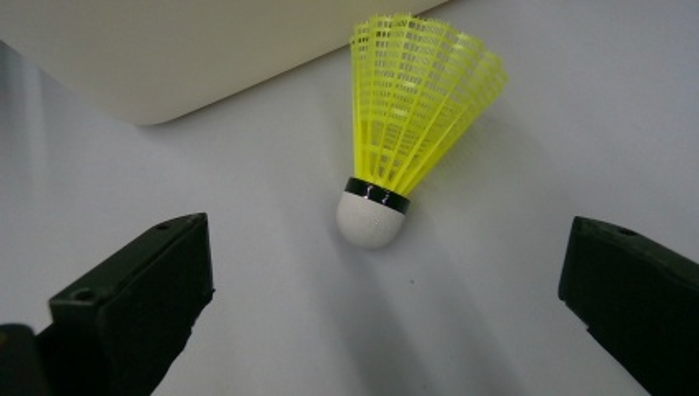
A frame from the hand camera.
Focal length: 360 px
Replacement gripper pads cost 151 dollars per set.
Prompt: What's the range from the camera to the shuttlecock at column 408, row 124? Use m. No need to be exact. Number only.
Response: 0.13

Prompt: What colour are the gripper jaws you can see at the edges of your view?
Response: The gripper jaws are black.

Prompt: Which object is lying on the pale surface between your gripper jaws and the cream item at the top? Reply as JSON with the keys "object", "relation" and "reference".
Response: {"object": "shuttlecock", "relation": "on", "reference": "pale surface"}

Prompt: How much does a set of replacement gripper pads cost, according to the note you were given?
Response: 151 dollars

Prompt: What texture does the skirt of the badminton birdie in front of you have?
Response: An open mesh with ribs

